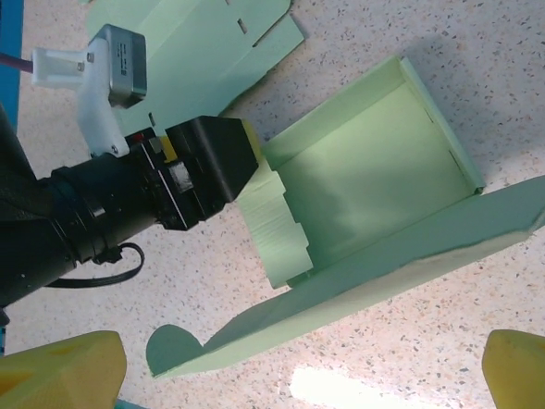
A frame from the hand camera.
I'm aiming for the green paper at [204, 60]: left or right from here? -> Left.
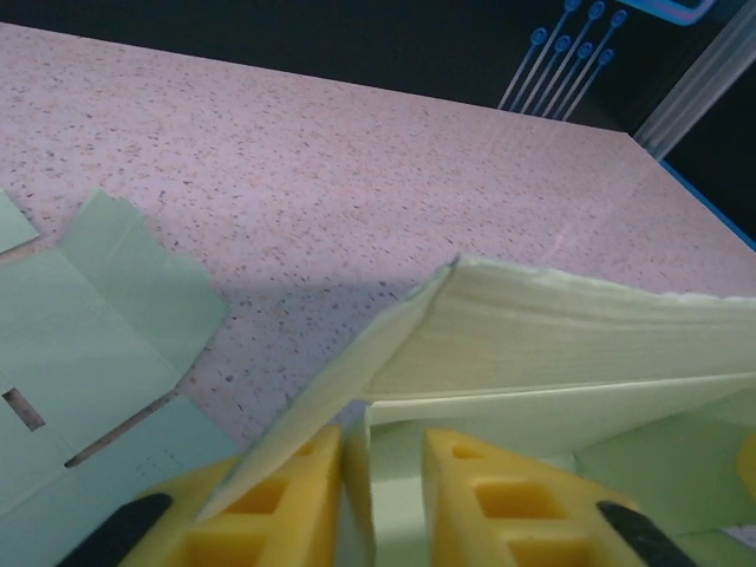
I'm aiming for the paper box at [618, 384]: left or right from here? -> Right.
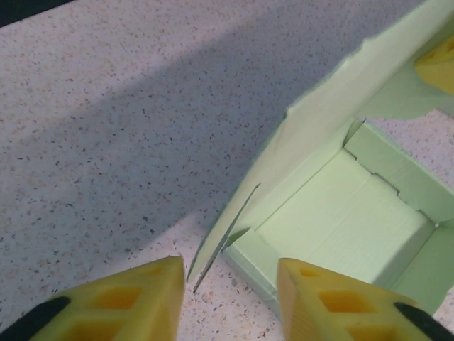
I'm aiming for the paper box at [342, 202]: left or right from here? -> Right.
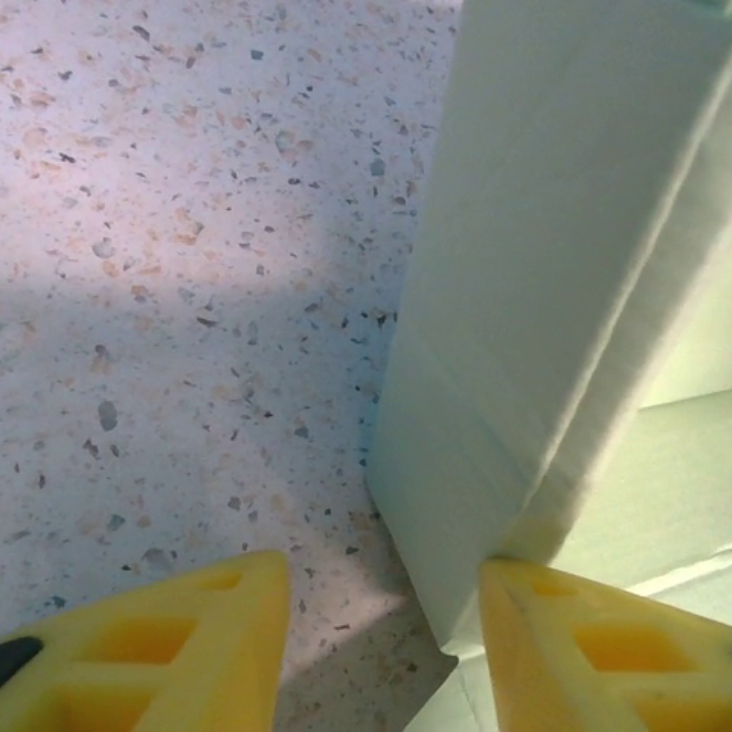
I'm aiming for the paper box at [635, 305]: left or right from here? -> Right.
